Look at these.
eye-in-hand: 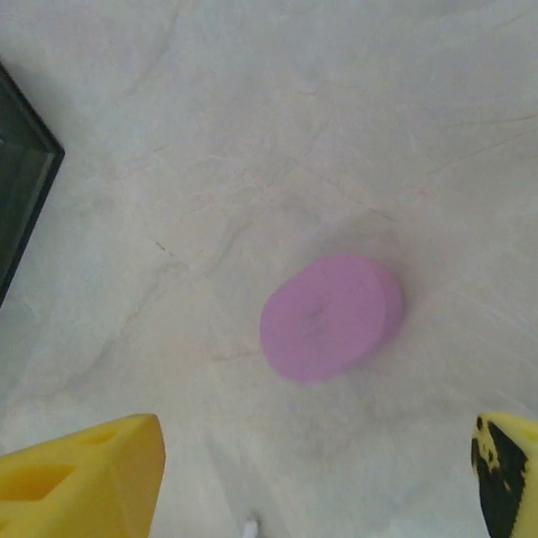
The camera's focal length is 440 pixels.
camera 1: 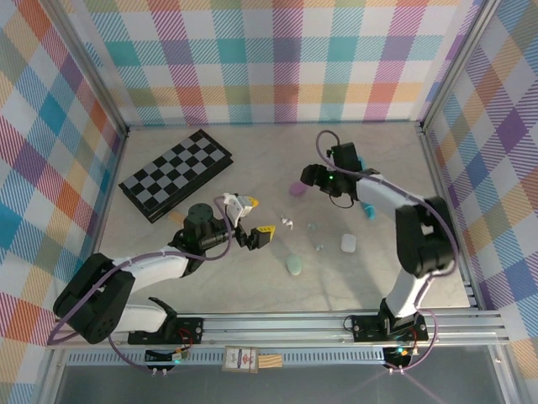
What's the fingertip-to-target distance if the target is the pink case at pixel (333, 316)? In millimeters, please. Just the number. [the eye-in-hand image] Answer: 73
